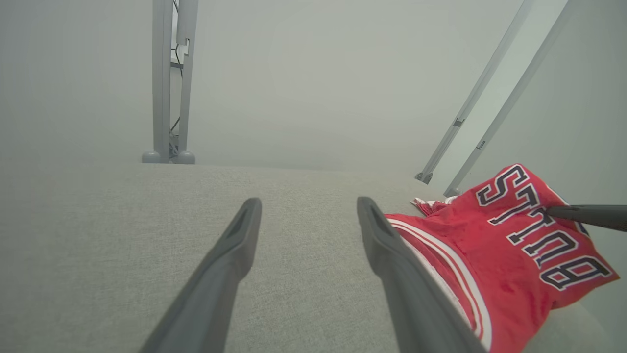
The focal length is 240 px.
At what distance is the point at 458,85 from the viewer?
0.828 metres

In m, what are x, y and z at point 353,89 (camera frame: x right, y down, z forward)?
(0.119, -0.228, 0.689)

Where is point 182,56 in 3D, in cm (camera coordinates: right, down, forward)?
(-26.5, -23.4, 49.3)

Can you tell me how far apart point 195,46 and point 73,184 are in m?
0.360

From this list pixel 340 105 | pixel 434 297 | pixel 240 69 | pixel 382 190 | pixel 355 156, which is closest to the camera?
pixel 434 297

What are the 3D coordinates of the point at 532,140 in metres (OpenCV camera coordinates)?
(0.735, -0.097, 0.779)

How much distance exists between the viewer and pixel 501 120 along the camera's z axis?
83.4 cm

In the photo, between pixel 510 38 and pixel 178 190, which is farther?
pixel 510 38

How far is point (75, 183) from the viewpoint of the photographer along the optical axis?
0.844ft

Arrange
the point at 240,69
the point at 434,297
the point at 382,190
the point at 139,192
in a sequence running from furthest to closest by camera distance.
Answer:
the point at 240,69, the point at 382,190, the point at 139,192, the point at 434,297

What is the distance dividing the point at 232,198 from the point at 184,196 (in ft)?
0.177

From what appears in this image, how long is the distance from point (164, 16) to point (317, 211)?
44.9 centimetres

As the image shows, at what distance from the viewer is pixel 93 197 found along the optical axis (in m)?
0.242

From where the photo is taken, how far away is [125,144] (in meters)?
0.537

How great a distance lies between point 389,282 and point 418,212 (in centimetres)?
38.5

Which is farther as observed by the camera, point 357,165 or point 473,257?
point 357,165

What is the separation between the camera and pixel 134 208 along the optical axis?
244mm

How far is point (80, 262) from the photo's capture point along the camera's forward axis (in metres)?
0.178

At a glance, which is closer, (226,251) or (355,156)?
(226,251)

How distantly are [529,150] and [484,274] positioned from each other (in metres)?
0.773

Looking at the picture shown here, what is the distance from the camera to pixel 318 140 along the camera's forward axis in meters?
0.746

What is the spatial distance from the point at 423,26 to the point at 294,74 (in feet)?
1.281

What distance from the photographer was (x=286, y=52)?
56.6 cm
